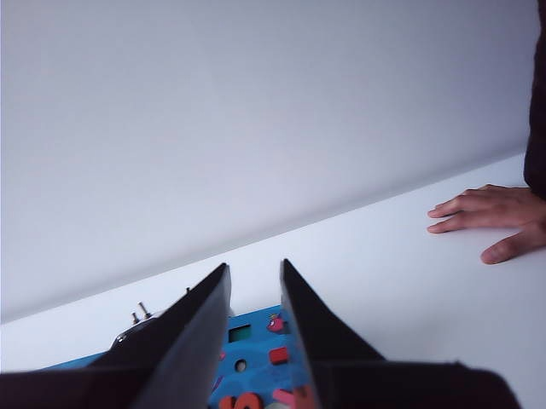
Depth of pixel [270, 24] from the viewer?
22.0 inches.
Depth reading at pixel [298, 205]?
28.7 inches.
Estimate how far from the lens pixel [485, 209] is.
20.1 inches.
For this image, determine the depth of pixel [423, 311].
17.5 inches.
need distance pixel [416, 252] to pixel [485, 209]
4.1 inches.
